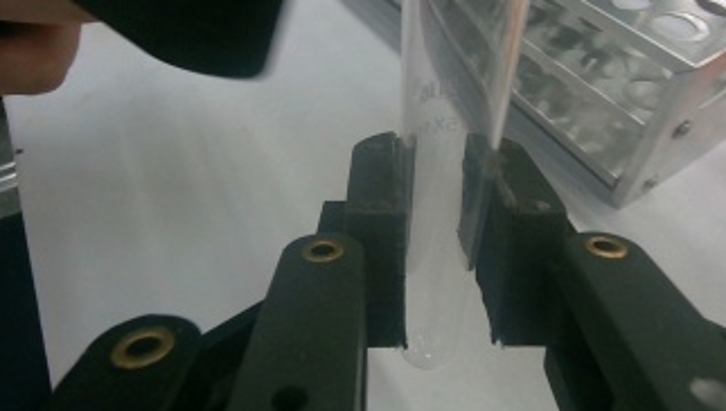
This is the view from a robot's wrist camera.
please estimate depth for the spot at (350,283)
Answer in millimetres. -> 67 mm
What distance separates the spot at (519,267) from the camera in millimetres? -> 78 mm
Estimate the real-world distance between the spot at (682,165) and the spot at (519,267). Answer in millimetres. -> 174 mm
